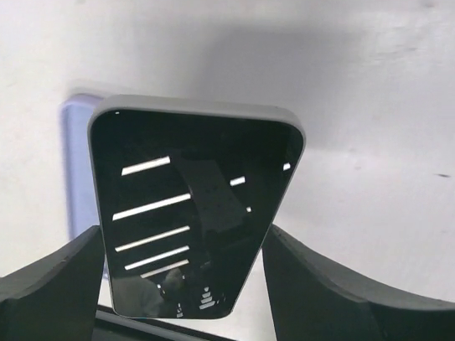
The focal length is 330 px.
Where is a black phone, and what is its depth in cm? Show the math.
Pixel: (195, 205)
Opposite edges: (97, 203), (273, 218)
Size in the image = sqrt((273 - 97)^2 + (218 - 203)^2) = 177 px
True size ≈ 7.2 cm
Distance = focal length * true size / size in the image = 330 * 7.2 / 177 = 13.4 cm
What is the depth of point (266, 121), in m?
0.104
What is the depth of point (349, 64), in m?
0.154
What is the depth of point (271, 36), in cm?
15.9
